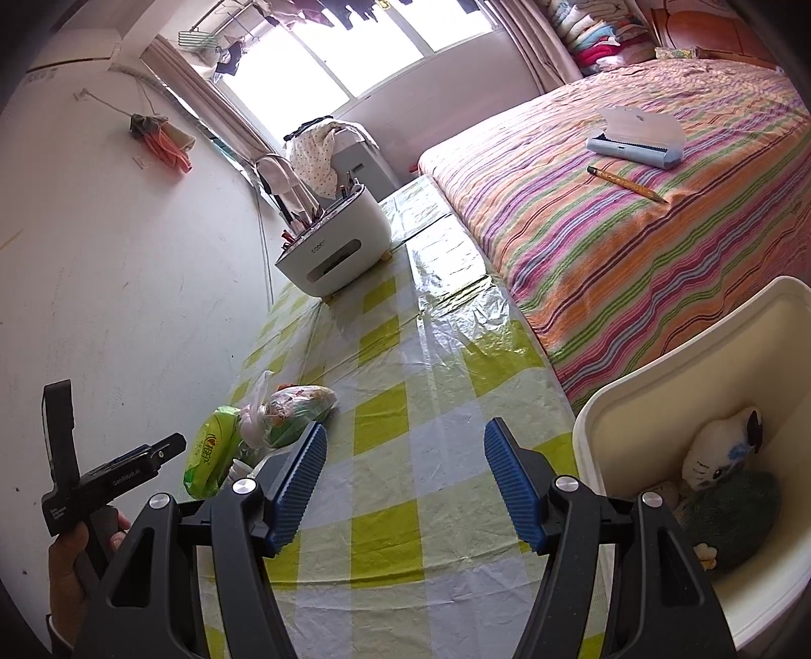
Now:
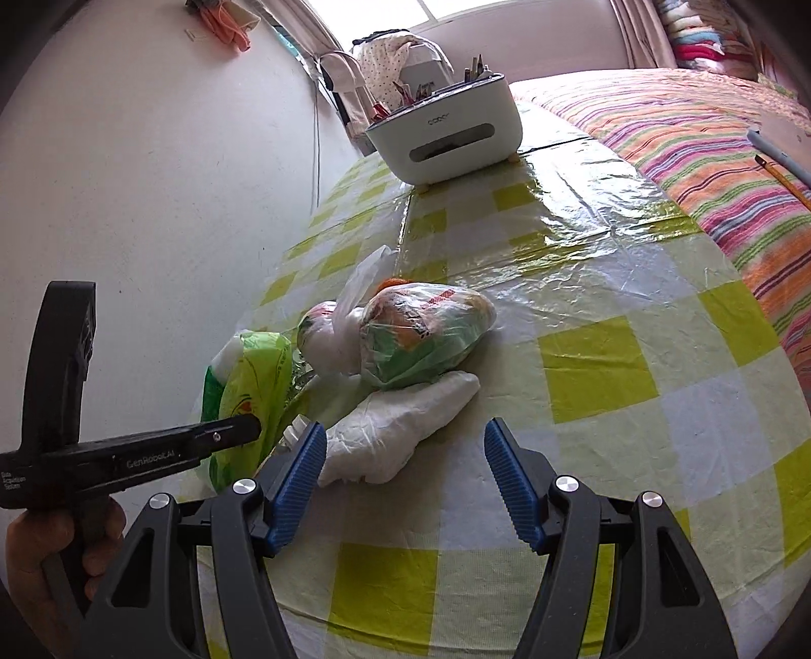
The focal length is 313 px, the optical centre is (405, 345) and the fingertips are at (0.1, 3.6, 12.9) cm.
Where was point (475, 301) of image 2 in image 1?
[316, 393]
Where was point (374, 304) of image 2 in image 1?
[267, 404]
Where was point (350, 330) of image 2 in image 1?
[259, 419]
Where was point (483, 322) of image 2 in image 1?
[323, 404]
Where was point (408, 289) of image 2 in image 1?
[281, 393]
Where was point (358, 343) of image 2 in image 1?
[264, 426]
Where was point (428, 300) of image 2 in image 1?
[288, 398]
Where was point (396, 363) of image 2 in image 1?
[273, 435]
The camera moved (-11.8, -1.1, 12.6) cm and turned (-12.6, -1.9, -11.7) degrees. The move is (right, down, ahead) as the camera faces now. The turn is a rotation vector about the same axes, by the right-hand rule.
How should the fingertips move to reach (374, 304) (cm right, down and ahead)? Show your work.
Match in image 1: (267, 404)
Lens distortion: too large to triangulate
Depth by eye ≈ 17.9 cm
Right of the camera = (x − centre x) × depth ÷ focal length = (374 − 405) × 17.9 ÷ 313 = -1.8 cm
Down from the camera = (y − centre y) × depth ÷ focal length = (304 − 345) × 17.9 ÷ 313 = -2.3 cm
From the fingertips = (right, down, depth) − fingertips = (-1.8, -2.3, 17.9) − (0.1, 3.6, 12.9) = (-1.9, -5.9, 5.0) cm
Between the fingers? no
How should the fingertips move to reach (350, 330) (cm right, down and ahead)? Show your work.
Match in image 1: (259, 419)
Lens distortion: too large to triangulate
Depth by eye ≈ 18.5 cm
Right of the camera = (x − centre x) × depth ÷ focal length = (350 − 405) × 18.5 ÷ 313 = -3.3 cm
Down from the camera = (y − centre y) × depth ÷ focal length = (330 − 345) × 18.5 ÷ 313 = -0.9 cm
From the fingertips = (right, down, depth) − fingertips = (-3.3, -0.9, 18.5) − (0.1, 3.6, 12.9) = (-3.4, -4.5, 5.6) cm
Between the fingers? no
